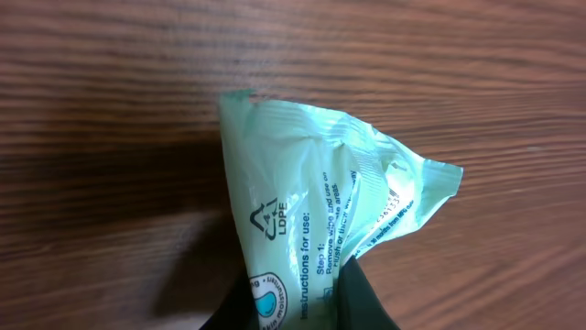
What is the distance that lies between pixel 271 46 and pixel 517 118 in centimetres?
14.9

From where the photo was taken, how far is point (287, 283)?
0.066 meters

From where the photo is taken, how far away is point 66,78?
0.101 m

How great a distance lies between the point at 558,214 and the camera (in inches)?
7.73

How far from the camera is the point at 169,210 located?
119 millimetres

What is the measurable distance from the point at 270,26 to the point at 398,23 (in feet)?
0.203

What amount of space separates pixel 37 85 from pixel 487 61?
0.201 metres

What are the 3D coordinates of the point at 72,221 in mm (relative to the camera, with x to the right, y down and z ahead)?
(-82, 20, 109)

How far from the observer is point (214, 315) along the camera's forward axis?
0.199 ft

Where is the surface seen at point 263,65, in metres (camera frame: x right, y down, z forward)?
(-0.013, -0.041, 0.122)

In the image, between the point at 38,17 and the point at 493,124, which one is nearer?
the point at 38,17

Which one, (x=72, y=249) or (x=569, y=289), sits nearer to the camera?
(x=72, y=249)

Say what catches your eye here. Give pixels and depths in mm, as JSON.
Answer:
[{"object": "packet", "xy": [311, 211], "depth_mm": 72}]

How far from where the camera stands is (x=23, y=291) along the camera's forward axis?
10.7 centimetres

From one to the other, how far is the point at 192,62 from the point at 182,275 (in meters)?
0.086

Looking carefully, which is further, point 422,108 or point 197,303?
point 422,108

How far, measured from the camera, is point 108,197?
4.38 inches

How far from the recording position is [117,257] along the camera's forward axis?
11.5 centimetres
